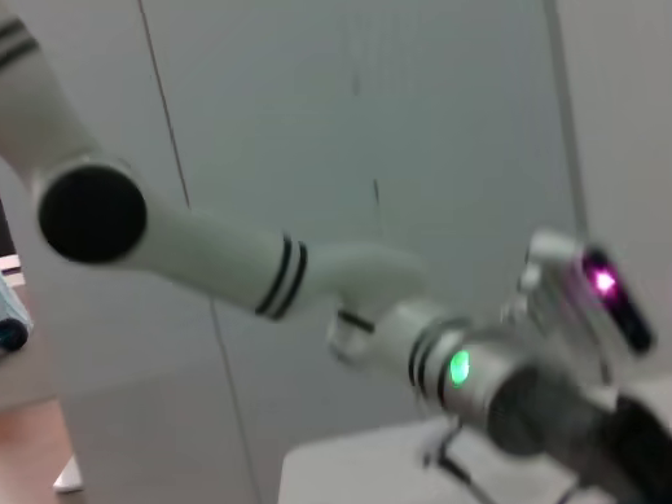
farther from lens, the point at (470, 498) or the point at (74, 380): the point at (74, 380)
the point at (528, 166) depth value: 1.42 m
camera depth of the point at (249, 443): 1.57 m
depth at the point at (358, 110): 1.43 m
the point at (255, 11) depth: 1.40 m
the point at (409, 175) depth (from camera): 1.45 m
